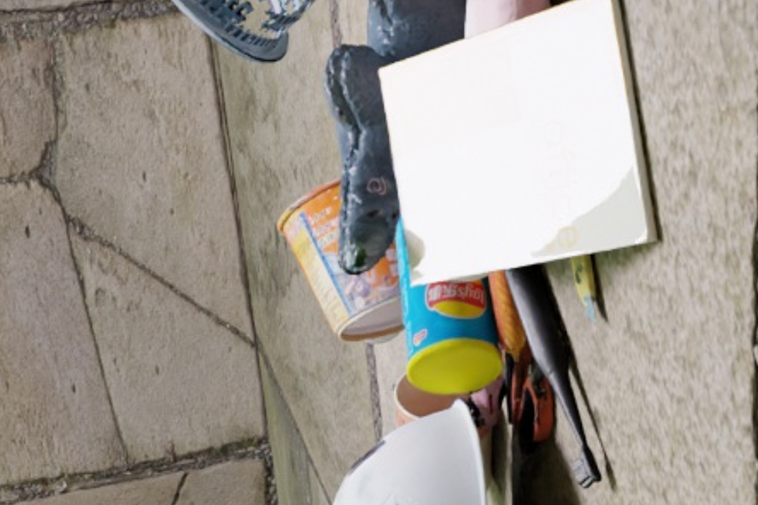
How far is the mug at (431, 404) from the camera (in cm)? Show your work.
Opposite edges: (396, 415), (505, 415)
True size: about 9.4 cm
Apparent size = 505 - 396 = 109 px
Focal length: about 1570 px
Depth = focal length * true size / apparent size = 1570 * 9.4 / 109 = 135.4 cm
